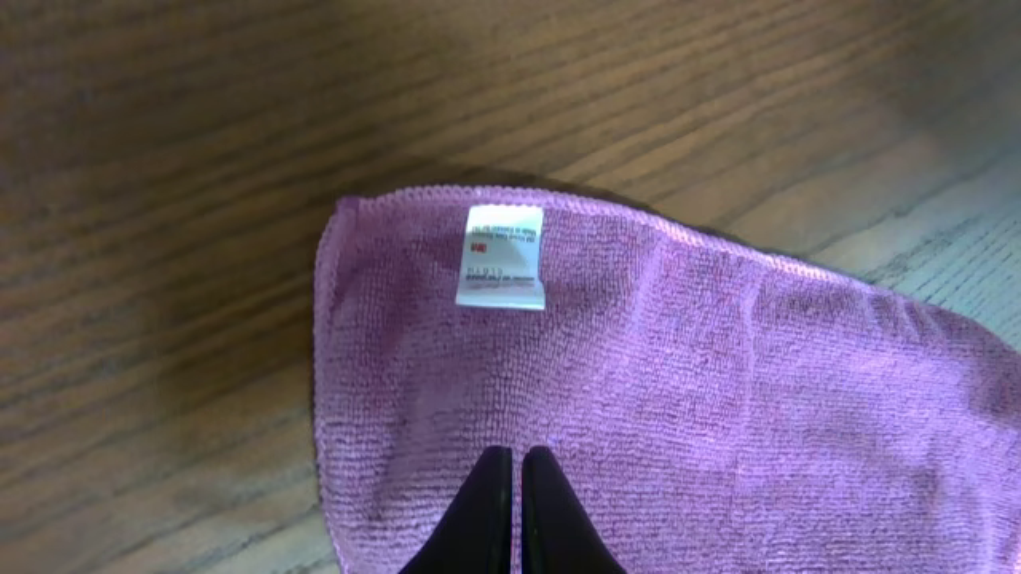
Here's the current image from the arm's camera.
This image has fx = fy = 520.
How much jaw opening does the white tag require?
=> 2.0 centimetres
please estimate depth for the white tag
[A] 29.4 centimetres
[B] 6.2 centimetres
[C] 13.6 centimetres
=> C
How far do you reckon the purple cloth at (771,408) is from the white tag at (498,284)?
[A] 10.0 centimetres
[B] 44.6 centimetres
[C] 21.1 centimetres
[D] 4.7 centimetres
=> A
